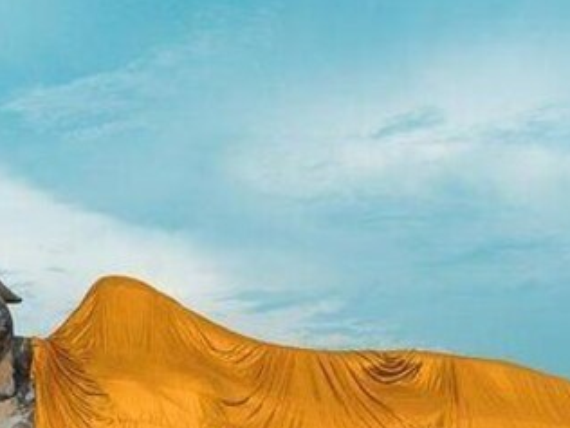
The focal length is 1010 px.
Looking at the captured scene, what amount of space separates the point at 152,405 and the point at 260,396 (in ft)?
6.05

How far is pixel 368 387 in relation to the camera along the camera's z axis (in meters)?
16.2

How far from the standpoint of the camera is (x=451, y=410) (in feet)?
53.4

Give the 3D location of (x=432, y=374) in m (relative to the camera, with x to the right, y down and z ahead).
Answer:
(2.45, 2.69, 16.63)

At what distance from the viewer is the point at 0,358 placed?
13.8 m

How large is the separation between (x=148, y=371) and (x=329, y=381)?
298 cm

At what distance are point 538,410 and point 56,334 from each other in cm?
827

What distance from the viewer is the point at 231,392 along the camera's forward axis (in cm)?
1526

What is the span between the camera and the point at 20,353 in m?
14.1

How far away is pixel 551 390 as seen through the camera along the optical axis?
17.7m

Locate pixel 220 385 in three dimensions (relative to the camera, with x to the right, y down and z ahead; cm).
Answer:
(-98, 265, 1533)

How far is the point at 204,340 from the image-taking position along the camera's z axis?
1580 cm

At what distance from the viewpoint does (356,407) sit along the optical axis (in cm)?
1592

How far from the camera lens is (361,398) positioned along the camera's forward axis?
16.0 m

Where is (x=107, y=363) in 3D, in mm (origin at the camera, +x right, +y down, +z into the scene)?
(-2633, 2232, 14818)
